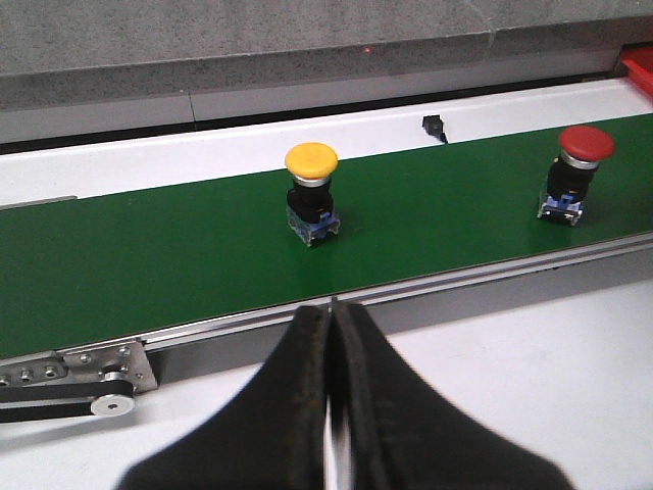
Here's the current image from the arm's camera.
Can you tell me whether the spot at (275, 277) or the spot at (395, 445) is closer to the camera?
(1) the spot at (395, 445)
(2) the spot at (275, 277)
1
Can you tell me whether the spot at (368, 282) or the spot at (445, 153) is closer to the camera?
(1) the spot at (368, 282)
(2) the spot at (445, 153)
1
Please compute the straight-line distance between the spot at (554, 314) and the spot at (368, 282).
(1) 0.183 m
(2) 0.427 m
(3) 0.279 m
1
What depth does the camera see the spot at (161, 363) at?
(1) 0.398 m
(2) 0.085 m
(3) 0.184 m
1
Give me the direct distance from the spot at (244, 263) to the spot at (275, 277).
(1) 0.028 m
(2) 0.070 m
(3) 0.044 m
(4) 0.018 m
1
